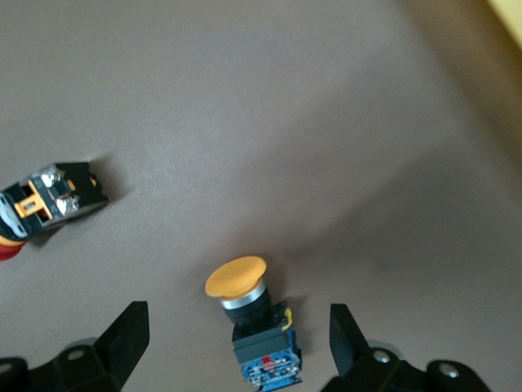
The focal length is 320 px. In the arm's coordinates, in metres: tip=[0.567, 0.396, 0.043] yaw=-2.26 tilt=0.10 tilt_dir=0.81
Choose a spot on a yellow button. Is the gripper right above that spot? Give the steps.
Yellow button: at (245, 306)
Spot straight below the gripper: (246, 298)
Offset right in the picture: about -0.001 m
Offset up in the picture: about -0.006 m
Picture right, in the arm's axes = (cos(yaw), sin(yaw)) = (cos(-2.26), sin(-2.26)) = (-0.636, -0.772)
Picture up, in the arm's axes = (-sin(yaw), cos(yaw)) = (0.772, -0.636)
Move = offset right * picture right + offset up * picture up = -0.001 * (-0.636, -0.772) + (-0.006) * (0.772, -0.636) = (-0.004, 0.005) m
Goal = tip + move = (0.567, 0.396) + (-0.004, 0.005) = (0.563, 0.401) m
Distance to move = sqrt((-0.004)^2 + 0.005^2) = 0.006 m
Lined up (within 0.02 m)? 0.006 < 0.02, so yes
